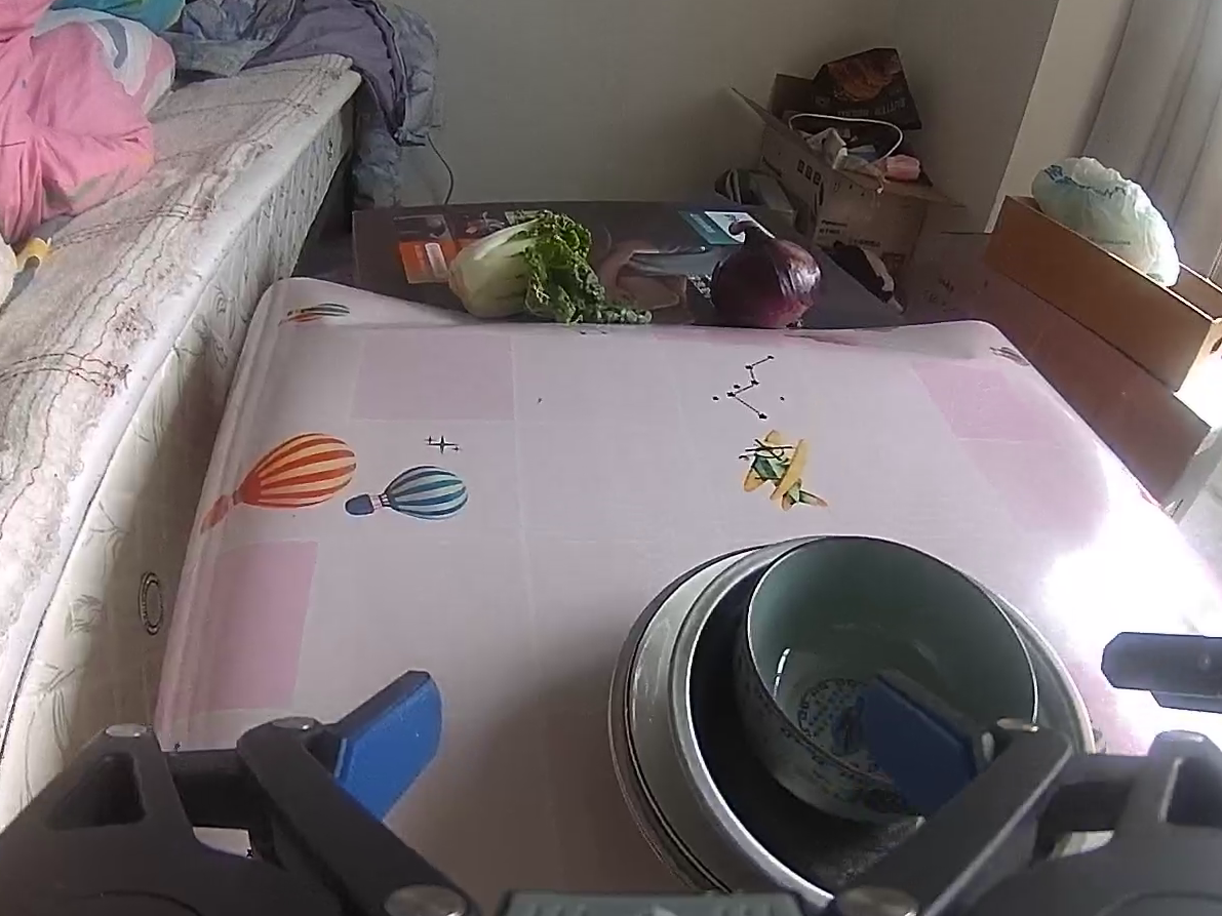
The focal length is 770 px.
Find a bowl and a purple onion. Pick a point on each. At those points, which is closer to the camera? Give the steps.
Bowl: at (836, 611), depth ≈ 30.5 cm
Purple onion: at (767, 283), depth ≈ 65.7 cm
Comparison: 30.5 < 65.7
Closer: bowl
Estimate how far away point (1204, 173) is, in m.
1.16
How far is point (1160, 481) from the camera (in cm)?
93.9
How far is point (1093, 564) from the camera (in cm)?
43.9
